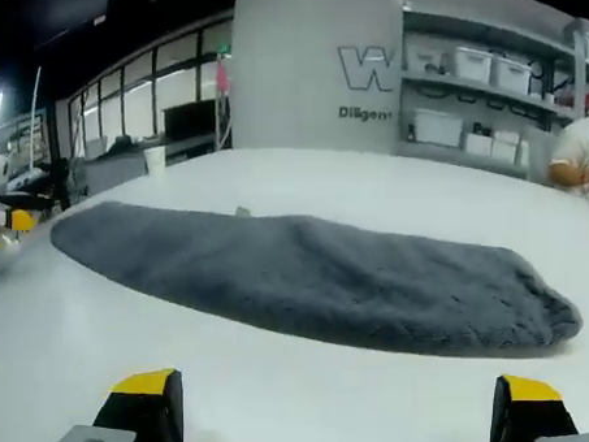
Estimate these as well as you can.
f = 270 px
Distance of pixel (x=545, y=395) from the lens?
0.050 metres
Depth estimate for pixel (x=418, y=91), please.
2.184 metres
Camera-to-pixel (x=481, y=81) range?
1.455 metres
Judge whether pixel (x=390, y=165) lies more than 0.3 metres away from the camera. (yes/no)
yes
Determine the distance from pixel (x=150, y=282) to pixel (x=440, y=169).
0.834 metres
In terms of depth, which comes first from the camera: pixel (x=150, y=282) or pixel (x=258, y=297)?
pixel (x=258, y=297)
